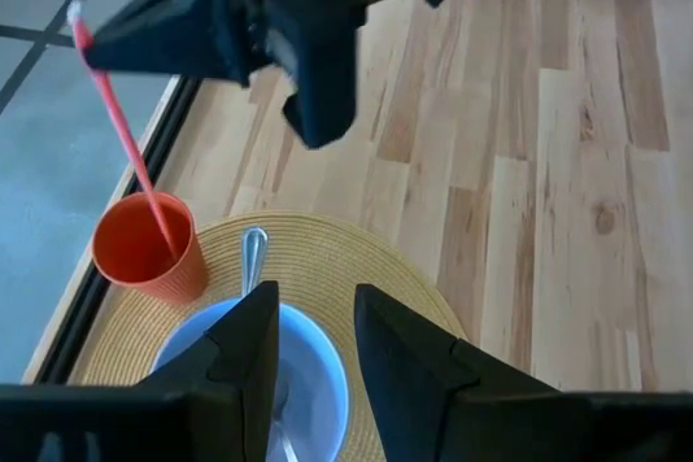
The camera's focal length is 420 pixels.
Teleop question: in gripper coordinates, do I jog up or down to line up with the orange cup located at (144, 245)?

down

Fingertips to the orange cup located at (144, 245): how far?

approximately 315 millimeters

